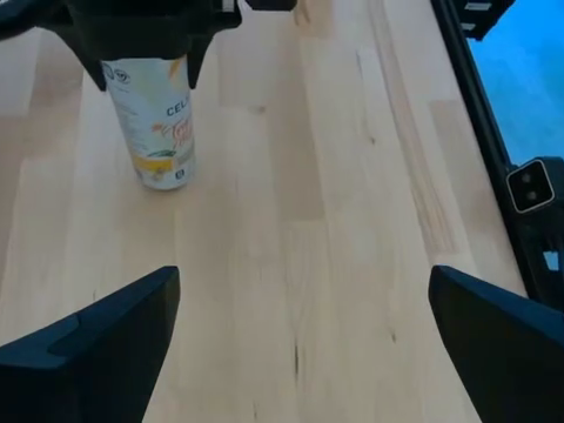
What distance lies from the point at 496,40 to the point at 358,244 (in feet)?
5.798

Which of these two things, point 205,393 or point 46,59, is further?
point 46,59

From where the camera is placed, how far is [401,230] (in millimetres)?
374

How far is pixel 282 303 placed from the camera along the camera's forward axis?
13.02 inches

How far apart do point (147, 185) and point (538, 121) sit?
1707 mm

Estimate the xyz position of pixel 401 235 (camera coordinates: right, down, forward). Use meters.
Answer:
(0.115, 0.023, 0.373)

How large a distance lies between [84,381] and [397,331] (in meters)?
0.317

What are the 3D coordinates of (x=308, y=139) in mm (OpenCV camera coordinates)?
(27, -75, 396)

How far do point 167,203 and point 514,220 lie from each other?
1.130ft

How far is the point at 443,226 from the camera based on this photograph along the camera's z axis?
383 millimetres

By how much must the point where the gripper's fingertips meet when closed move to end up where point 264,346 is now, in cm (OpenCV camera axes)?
(-2.0, 9.2, 20.6)

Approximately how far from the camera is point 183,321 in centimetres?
31.2

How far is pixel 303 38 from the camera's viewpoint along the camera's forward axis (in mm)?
448

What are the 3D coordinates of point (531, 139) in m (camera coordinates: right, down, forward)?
(0.973, -0.282, 1.519)

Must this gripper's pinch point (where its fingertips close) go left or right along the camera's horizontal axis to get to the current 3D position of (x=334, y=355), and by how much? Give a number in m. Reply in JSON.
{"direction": "right", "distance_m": 0.038}

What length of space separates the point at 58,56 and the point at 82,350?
1.403 feet

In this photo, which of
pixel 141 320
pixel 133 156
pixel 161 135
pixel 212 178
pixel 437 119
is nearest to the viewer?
pixel 141 320

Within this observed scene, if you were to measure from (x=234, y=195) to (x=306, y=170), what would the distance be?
0.252 feet

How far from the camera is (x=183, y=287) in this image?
0.323 meters

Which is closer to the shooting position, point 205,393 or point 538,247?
point 205,393

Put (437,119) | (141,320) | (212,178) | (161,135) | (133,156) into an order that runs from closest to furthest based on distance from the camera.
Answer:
1. (141,320)
2. (161,135)
3. (133,156)
4. (212,178)
5. (437,119)

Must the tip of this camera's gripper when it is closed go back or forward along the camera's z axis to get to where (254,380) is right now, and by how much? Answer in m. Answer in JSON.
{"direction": "forward", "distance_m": 0.195}

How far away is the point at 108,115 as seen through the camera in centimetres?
37.2

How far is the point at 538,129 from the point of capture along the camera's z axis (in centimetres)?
154.3

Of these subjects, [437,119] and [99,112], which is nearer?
[99,112]

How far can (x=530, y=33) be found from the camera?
68.77 inches

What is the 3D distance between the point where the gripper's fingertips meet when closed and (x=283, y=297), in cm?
23.0
